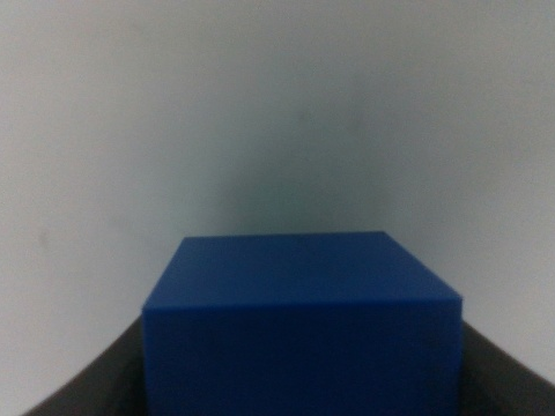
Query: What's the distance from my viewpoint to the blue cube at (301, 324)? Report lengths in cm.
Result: 9.3
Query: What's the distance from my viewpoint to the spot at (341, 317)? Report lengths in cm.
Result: 9.3
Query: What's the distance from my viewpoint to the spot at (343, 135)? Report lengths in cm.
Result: 15.1
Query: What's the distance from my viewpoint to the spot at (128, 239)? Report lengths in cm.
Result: 15.1
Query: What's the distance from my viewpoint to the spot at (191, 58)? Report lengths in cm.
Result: 14.4
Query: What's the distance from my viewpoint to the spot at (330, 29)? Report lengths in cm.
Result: 14.5
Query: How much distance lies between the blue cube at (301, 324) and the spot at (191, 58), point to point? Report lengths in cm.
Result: 8.4
